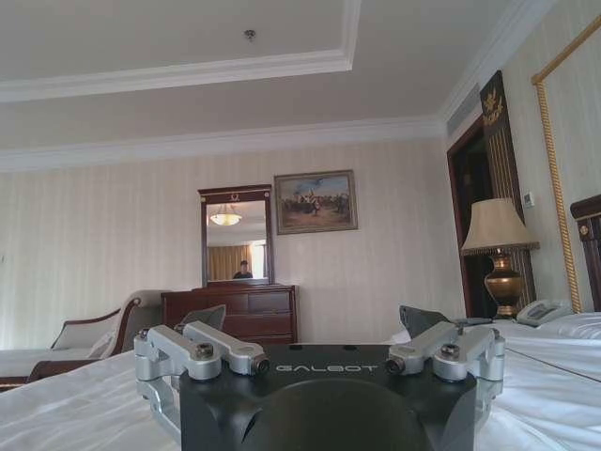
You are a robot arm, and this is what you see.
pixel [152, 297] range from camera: 300.1 cm.
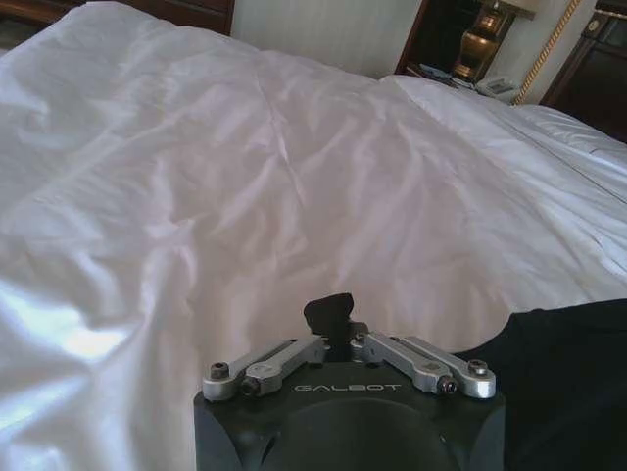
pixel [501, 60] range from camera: 236.6 cm.
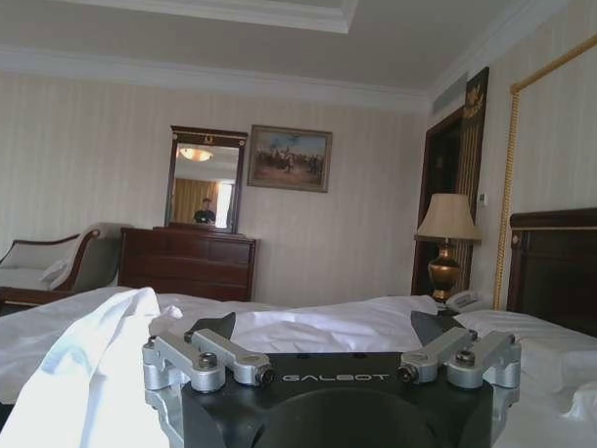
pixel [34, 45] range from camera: 359.7 cm.
